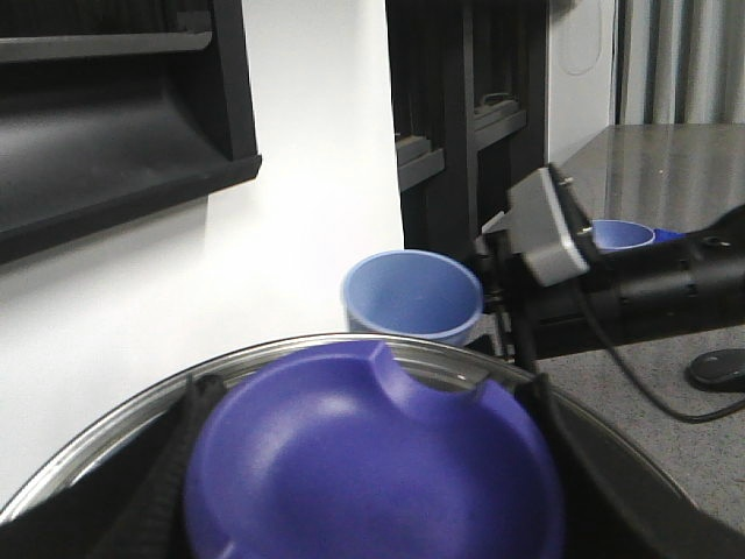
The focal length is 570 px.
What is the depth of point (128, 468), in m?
0.08
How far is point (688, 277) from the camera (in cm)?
32.1
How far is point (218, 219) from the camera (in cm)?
58.7
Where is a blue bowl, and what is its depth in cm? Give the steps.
Pixel: (330, 457)
Edge pixels: (194, 450), (547, 450)
Size in pixels = 547 − 194 = 353 px
True size ≈ 5.2 cm
Depth = focal length × true size ÷ size in pixels = 570 × 5.2 ÷ 353 = 8.4 cm
